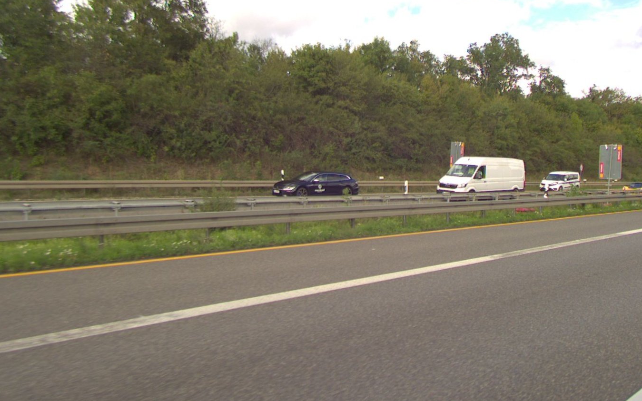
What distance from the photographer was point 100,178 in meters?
21.4

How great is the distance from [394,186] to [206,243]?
24545mm

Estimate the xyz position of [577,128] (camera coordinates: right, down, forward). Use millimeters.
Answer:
(33695, -9066, 59635)

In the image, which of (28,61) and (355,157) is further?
(355,157)

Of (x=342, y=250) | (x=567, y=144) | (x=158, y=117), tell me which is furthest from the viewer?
(x=567, y=144)

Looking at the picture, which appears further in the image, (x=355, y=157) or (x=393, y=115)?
(x=393, y=115)

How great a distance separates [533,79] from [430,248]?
75427 millimetres

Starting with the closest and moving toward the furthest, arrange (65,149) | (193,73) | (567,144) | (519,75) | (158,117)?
1. (65,149)
2. (158,117)
3. (193,73)
4. (567,144)
5. (519,75)

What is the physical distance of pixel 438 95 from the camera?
44.4 meters

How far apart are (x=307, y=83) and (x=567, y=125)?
41.0 metres

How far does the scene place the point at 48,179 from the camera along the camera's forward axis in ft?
65.5

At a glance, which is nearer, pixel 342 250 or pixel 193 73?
pixel 342 250

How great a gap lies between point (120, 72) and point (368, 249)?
2177 centimetres

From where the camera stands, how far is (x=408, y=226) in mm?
13038

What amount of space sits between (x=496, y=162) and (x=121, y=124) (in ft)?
67.3

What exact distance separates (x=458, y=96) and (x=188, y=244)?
40.3m

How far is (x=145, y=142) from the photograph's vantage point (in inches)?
988

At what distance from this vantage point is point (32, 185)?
19.7 meters

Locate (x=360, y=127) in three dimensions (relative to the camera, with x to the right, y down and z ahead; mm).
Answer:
(2973, -5211, 34550)

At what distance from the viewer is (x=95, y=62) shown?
81.1 ft

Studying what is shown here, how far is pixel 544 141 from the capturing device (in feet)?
165

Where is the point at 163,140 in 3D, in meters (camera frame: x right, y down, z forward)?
(-8.62, -3.24, 26.57)

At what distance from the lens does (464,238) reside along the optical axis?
11.3 m
